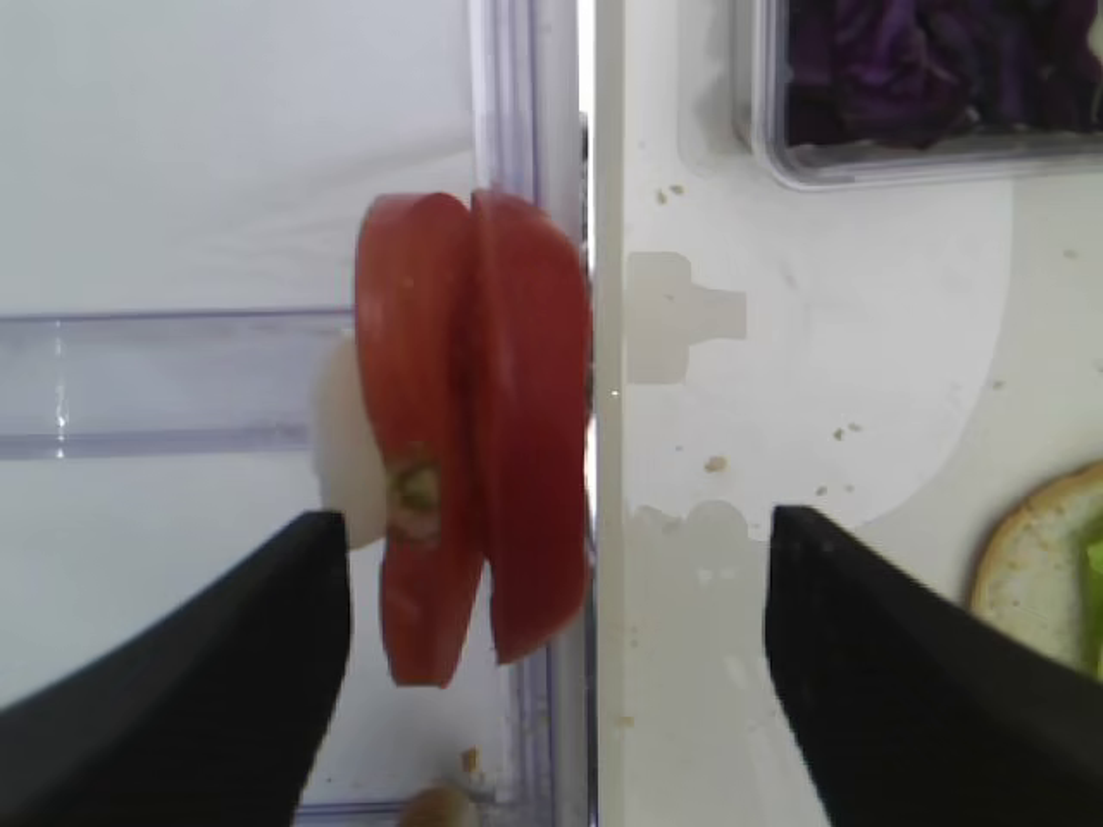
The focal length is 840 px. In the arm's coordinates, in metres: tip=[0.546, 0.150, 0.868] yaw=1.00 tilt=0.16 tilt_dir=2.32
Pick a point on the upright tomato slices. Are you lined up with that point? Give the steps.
Upright tomato slices: at (476, 433)
Where the gripper would land: (556, 528)
Error right in the picture ≈ -0.013 m
Error up in the picture ≈ 0.012 m
Picture right, in the arm's axes = (cos(yaw), sin(yaw)) = (cos(1.00), sin(1.00)) = (0.540, 0.841)
Picture up, in the arm's axes = (-sin(yaw), cos(yaw)) = (-0.841, 0.540)
Move = error right * picture right + error up * picture up = -0.013 * (0.540, 0.841) + 0.012 * (-0.841, 0.540) = (-0.017, -0.004) m
New position = tip + move = (0.546, 0.150) + (-0.017, -0.004) = (0.529, 0.146) m
Distance to move = sqrt((-0.017)^2 + (-0.004)^2) = 0.017 m
Lined up (within 0.02 m)? 0.017 < 0.02, so yes
